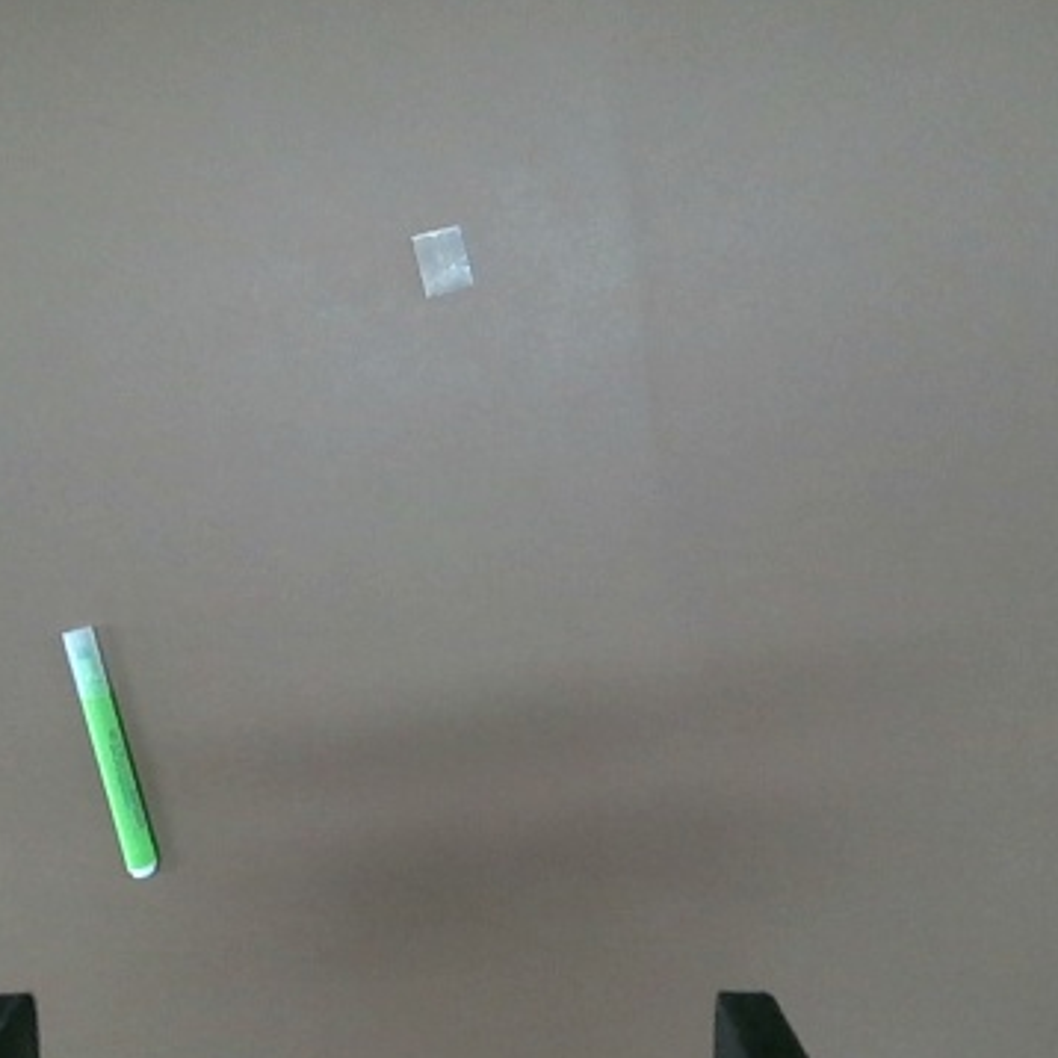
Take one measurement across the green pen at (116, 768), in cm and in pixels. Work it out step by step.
Physical size ≈ 13.2 cm
Endpoints: (76, 628), (147, 875)
Apparent size = √((147 - 76)² + (875 - 628)²) = 257 px
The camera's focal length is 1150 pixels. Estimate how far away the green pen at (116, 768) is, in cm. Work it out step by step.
Depth = focal length · physical size / apparent size = 1150 · 13.2 / 257 = 59.1 cm
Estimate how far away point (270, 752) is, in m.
0.585
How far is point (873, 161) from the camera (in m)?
0.539
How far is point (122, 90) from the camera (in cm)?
55.2
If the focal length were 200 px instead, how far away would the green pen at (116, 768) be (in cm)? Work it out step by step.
Depth = focal length · physical size / apparent size = 200 · 13.2 / 257 = 10.3 cm
